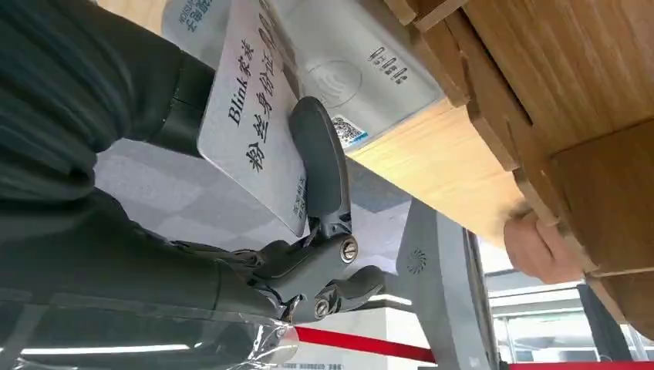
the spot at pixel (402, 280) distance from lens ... 1.343 m
